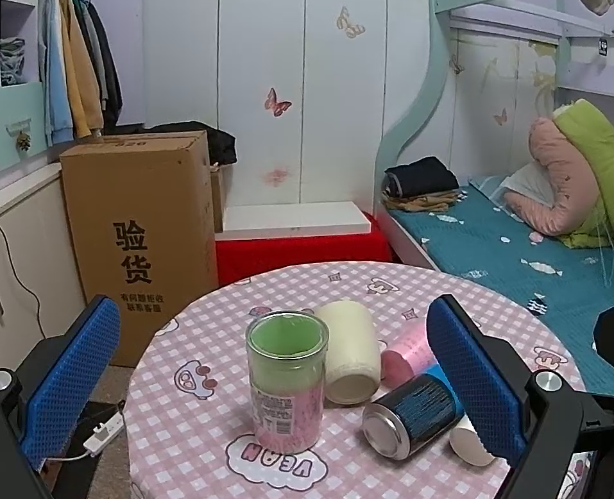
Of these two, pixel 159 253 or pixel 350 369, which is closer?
pixel 350 369

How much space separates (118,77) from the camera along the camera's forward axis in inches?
57.53

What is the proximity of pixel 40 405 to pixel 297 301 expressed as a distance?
1.766 feet

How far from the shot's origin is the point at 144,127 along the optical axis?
1.61 metres

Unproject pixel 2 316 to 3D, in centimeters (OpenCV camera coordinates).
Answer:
(-72.0, 19.6, 73.5)

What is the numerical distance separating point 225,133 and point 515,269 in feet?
4.19

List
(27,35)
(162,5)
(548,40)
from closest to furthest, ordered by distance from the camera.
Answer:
1. (27,35)
2. (162,5)
3. (548,40)

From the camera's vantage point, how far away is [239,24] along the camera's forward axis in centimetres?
152.4

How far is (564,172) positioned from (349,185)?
1042 mm

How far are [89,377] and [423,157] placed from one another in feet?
6.59

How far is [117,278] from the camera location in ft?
3.93

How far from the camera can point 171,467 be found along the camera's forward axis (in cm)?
31.8

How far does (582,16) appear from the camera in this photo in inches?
57.89

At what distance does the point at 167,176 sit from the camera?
3.503 ft

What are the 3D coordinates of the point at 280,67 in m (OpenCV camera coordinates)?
(-0.114, -0.818, 1.638)

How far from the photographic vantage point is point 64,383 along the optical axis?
0.07 metres

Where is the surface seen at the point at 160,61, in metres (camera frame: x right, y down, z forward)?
(-0.659, -0.831, 1.537)

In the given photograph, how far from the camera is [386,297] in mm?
608

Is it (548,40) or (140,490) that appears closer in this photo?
(140,490)

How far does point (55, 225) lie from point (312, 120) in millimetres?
1218

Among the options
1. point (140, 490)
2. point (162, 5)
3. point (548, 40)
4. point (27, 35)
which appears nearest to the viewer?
point (140, 490)

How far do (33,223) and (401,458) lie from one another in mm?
1051

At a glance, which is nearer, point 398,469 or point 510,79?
point 398,469
